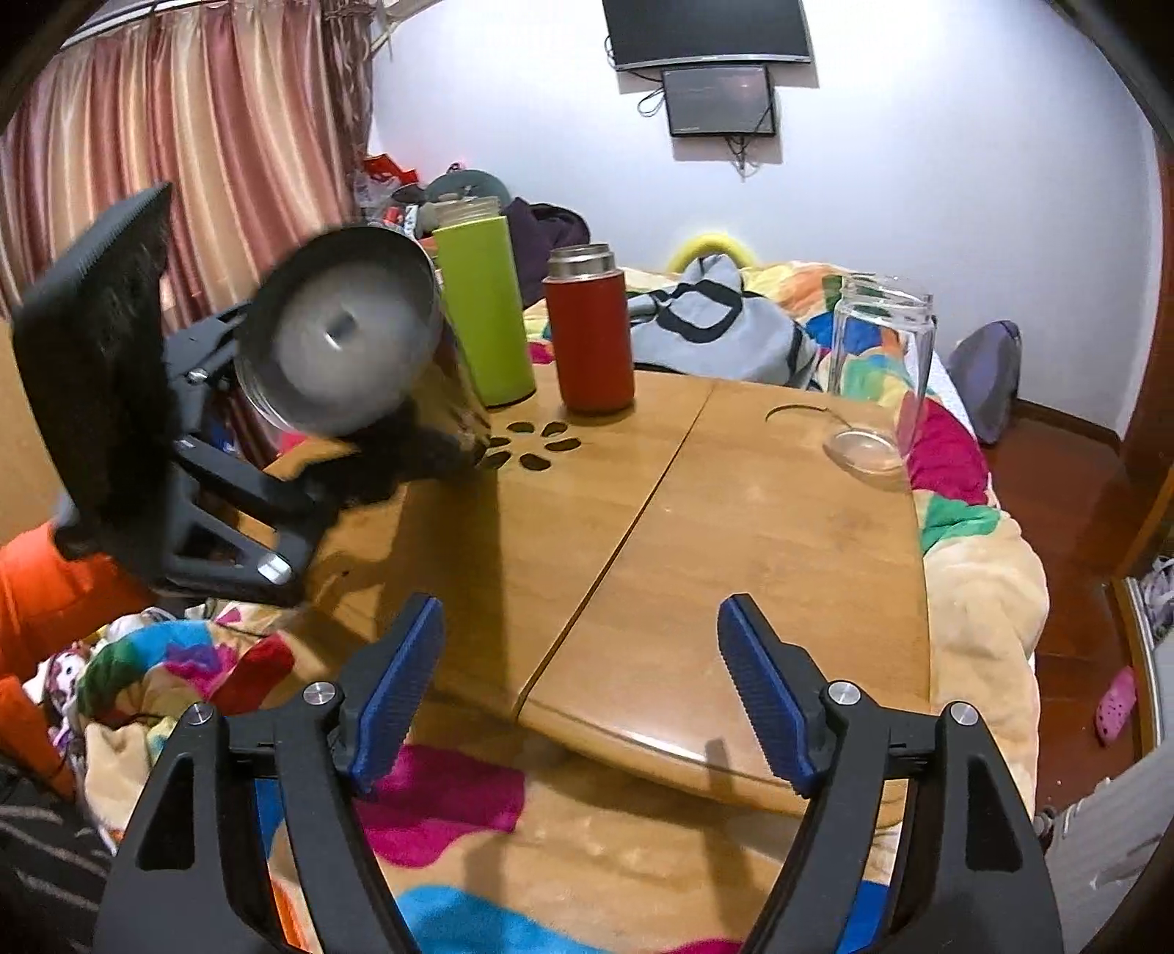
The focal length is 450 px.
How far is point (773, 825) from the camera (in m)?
0.132
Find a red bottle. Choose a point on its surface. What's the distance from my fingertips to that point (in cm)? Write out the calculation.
Where the fingertips would meet: at (579, 612), depth: about 12.9 cm
Red bottle: at (585, 286), depth: about 28.5 cm
Ahead = object depth - fingertip depth = 28.5 - 12.9 = 15.6 cm
Right of the fingertips: about 0.5 cm
Down from the fingertips: about -17.2 cm
Straight-line distance = sqrt(ahead^2 + right^2 + down^2) = sqrt(15.6^2 + 0.5^2 + (-17.2)^2) = 23.2 cm
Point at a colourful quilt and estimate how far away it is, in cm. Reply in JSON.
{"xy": [507, 842], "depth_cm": 14.0}
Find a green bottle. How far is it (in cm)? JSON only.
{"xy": [483, 299], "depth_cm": 33.2}
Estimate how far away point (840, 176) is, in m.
1.123
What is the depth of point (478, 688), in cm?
16.6
